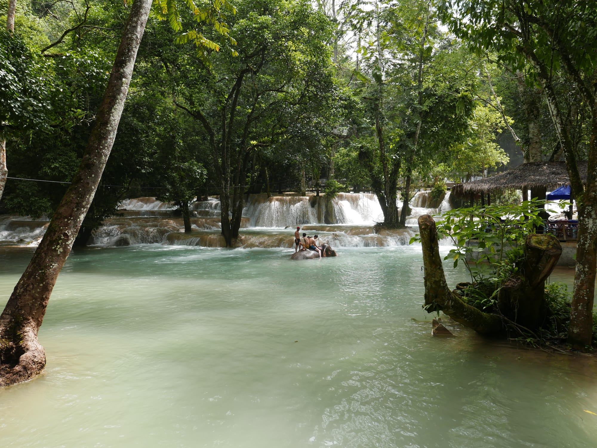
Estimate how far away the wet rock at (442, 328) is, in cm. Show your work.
Opposite edges: (431, 333), (452, 333)
True span ≈ 30.9 cm
Span in pixels = 452 - 431 = 21 px
Focal length ≈ 360 px
Depth = focal length * true span / span in pixels = 360 * 30.9 / 21 = 529.7 cm
